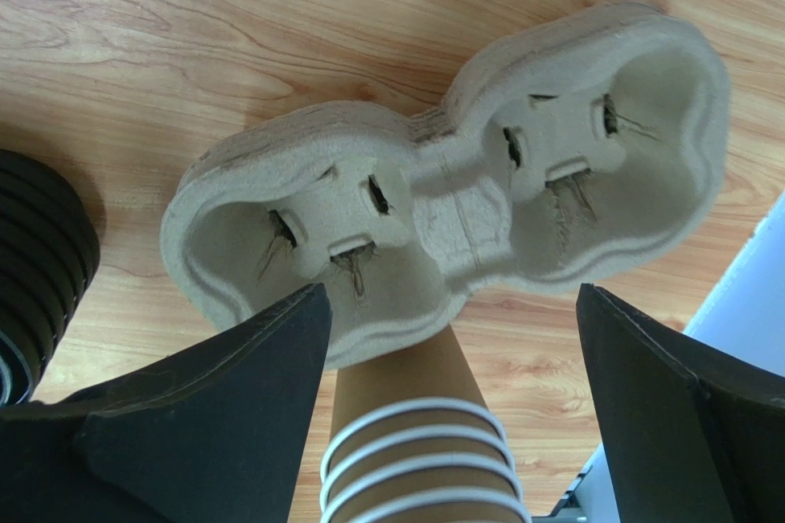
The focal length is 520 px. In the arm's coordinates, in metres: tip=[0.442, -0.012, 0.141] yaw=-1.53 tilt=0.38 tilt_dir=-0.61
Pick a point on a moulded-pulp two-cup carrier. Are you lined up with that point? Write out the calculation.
Moulded-pulp two-cup carrier: pixel (454, 199)
Spot straight below the gripper: (422, 207)
Gap right in the picture ≈ 0.011 m
Gap up in the picture ≈ 0.003 m
Picture right, in the arm's axes = (cos(yaw), sin(yaw)) = (cos(-1.53), sin(-1.53)) = (0.041, -0.999)
Picture up, in the arm's axes = (-sin(yaw), cos(yaw)) = (0.999, 0.041)
Move = gap right × picture right + gap up × picture up = 0.011 × (0.041, -0.999) + 0.003 × (0.999, 0.041) = (0.003, -0.011) m
Target = tip + move = (0.442, -0.012) + (0.003, -0.011) = (0.445, -0.023) m
Distance to move = √(0.003² + (-0.011)²) = 0.011 m
Lined up (within 0.02 m)? 0.011 < 0.02, so yes
